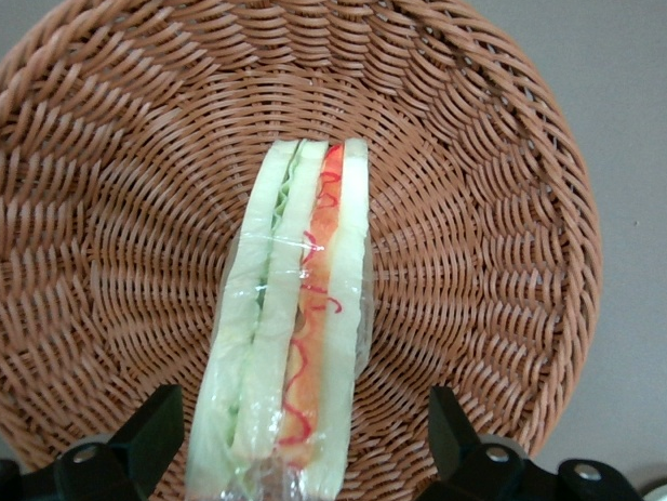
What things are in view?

A wrapped sandwich, a wicker basket, black gripper jaws

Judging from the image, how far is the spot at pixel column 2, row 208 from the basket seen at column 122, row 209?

Approximately 2.0 in

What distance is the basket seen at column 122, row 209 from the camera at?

Approximately 8.8 in

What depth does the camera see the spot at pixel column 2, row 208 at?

Approximately 7.5 in

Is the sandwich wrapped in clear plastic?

Yes, it is in a clear plastic wrapper.

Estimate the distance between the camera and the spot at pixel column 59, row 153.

Approximately 7.9 in

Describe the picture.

A sandwich in clear plastic lies in a round brown wicker basket, with two black gripper jaws at the bottom edge.

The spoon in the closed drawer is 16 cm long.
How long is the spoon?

16 cm

